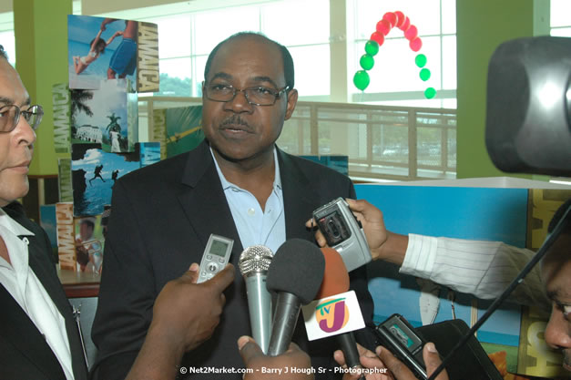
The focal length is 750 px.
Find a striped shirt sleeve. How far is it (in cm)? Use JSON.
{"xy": [474, 267], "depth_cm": 144.6}
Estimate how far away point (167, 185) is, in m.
1.392
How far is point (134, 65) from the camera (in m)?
1.944
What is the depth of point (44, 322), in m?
1.236
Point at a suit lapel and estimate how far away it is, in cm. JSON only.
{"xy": [207, 200], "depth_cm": 138.4}
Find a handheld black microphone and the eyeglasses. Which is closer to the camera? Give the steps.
Handheld black microphone: pixel (292, 287), depth ≈ 99.3 cm
Eyeglasses: pixel (249, 93), depth ≈ 139.9 cm
Comparison: 99.3 < 139.9
Closer: handheld black microphone
